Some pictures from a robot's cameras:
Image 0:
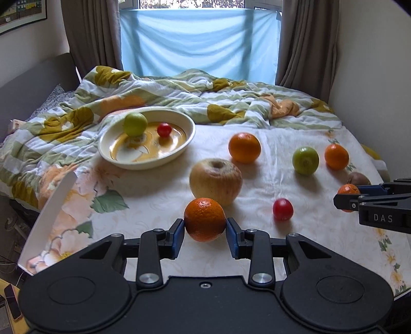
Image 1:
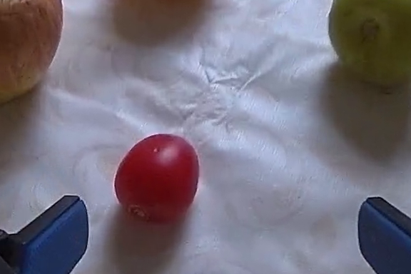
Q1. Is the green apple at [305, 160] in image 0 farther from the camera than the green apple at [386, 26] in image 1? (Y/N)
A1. Y.

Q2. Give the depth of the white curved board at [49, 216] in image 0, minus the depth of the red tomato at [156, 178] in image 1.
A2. 4.2 centimetres.

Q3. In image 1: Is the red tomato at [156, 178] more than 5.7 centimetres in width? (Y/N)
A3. N.

